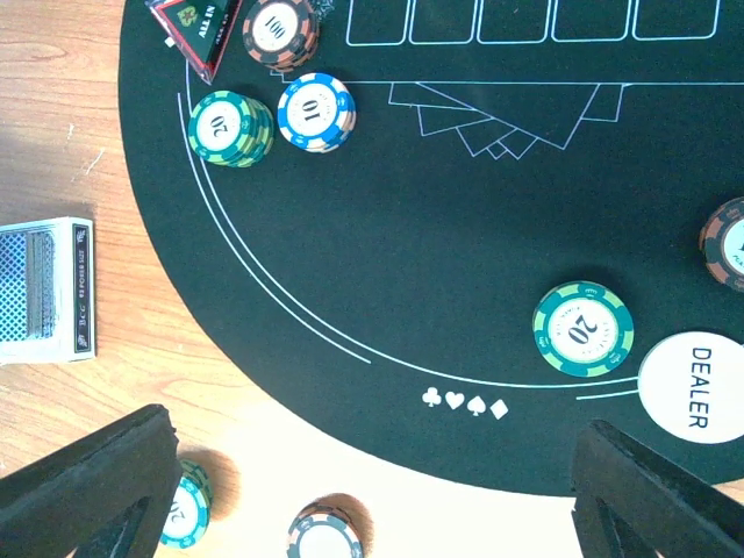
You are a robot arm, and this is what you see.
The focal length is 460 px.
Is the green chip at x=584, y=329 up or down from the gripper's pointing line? down
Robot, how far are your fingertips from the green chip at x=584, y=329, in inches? 5.3 inches
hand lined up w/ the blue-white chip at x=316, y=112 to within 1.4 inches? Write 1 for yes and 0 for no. 0
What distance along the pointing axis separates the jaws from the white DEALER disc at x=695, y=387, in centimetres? 8.6 centimetres
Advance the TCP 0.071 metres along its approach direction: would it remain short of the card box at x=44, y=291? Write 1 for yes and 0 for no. 1
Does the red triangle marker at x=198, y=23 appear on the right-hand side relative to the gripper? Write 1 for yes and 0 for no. 0
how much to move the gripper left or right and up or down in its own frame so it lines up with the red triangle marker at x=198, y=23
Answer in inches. left by 4.3 inches, up by 3.6 inches
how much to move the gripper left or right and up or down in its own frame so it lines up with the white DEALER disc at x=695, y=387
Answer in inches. right by 5.4 inches, down by 2.2 inches
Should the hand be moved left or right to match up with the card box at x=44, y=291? left
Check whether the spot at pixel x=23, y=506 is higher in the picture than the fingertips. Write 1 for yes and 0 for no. 0
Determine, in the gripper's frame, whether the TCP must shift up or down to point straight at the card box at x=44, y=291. down
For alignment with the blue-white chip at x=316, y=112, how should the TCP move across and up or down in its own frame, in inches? left by 1.3 inches, up by 1.9 inches
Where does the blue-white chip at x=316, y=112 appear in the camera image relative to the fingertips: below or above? above
